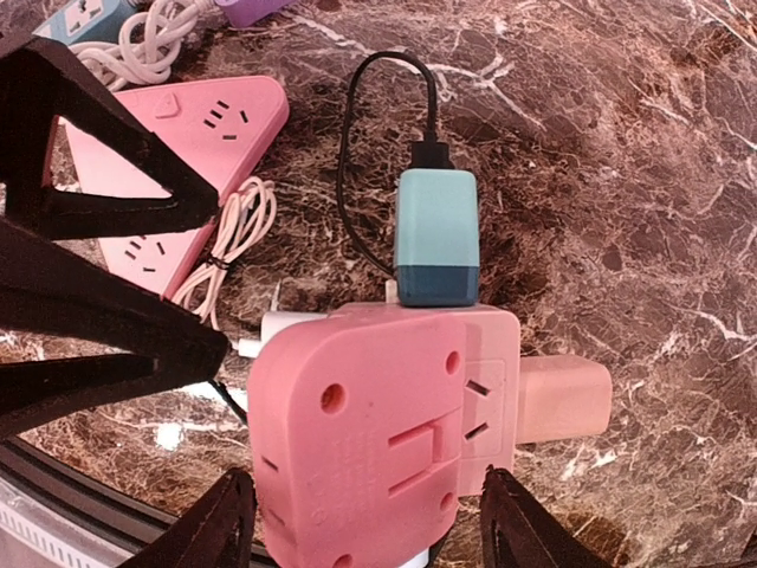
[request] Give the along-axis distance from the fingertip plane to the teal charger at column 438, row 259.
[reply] About 0.055 m.
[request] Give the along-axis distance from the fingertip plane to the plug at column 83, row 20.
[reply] About 0.198 m.
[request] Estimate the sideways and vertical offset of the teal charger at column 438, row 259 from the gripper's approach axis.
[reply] 0.022 m to the right and 0.040 m up.
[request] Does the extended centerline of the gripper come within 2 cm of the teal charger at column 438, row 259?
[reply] No.
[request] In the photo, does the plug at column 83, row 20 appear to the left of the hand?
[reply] Yes.
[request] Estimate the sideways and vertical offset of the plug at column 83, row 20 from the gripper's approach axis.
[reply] 0.206 m to the left and 0.173 m up.
